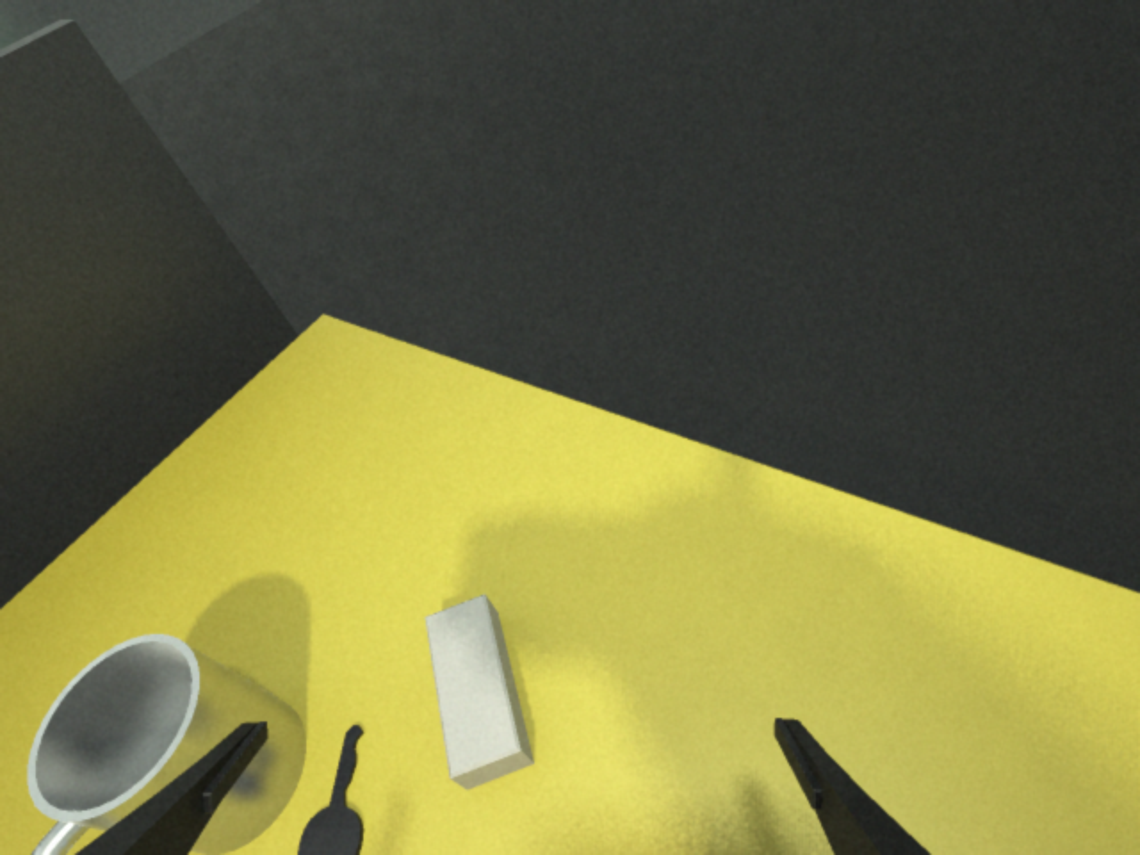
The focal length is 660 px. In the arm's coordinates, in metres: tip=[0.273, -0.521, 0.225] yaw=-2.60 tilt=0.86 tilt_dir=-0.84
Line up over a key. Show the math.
Key: at (337, 818)
Spot straight below the gripper: (627, 841)
Gap right in the picture ≈ -0.121 m
Gap up in the picture ≈ 0.012 m
Picture right, in the arm's axes = (cos(yaw), sin(yaw)) = (cos(-2.60), sin(-2.60)) = (-0.857, -0.516)
Picture up, in the arm's axes = (-sin(yaw), cos(yaw)) = (0.516, -0.857)
Move = gap right × picture right + gap up × picture up = -0.121 × (-0.857, -0.516) + 0.012 × (0.516, -0.857) = (0.110, 0.052) m
Goal = tip + move = (0.273, -0.521) + (0.110, 0.052) = (0.383, -0.469) m
Distance to move = √(0.110² + 0.052²) = 0.122 m
Lined up before moving (within 0.02 m)? 0.122 ≥ 0.02, so no
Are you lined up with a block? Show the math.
Block: at (476, 693)
Spot straight below the gripper: (627, 841)
Gap right in the picture ≈ -0.057 m
Gap up in the picture ≈ 0.052 m
Picture right, in the arm's axes = (cos(yaw), sin(yaw)) = (cos(-2.60), sin(-2.60)) = (-0.857, -0.516)
Picture up, in the arm's axes = (-sin(yaw), cos(yaw)) = (0.516, -0.857)
Move = gap right × picture right + gap up × picture up = -0.057 × (-0.857, -0.516) + 0.052 × (0.516, -0.857) = (0.076, -0.015) m
Goal = tip + move = (0.273, -0.521) + (0.076, -0.015) = (0.349, -0.536) m
Distance to move = √(0.076² + (-0.015)²) = 0.077 m
Lined up (within 0.02 m)? 0.077 ≥ 0.02, so no
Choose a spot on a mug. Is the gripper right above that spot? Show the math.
Mug: at (139, 725)
Spot straight below the gripper: (627, 841)
Gap right in the picture ≈ -0.206 m
Gap up in the picture ≈ 0.046 m
Picture right, in the arm's axes = (cos(yaw), sin(yaw)) = (cos(-2.60), sin(-2.60)) = (-0.857, -0.516)
Picture up, in the arm's axes = (-sin(yaw), cos(yaw)) = (0.516, -0.857)
Move = gap right × picture right + gap up × picture up = -0.206 × (-0.857, -0.516) + 0.046 × (0.516, -0.857) = (0.200, 0.067) m
Goal = tip + move = (0.273, -0.521) + (0.200, 0.067) = (0.473, -0.454) m
Distance to move = √(0.200² + 0.067²) = 0.211 m
Lined up (within 0.02 m)? 0.211 ≥ 0.02, so no
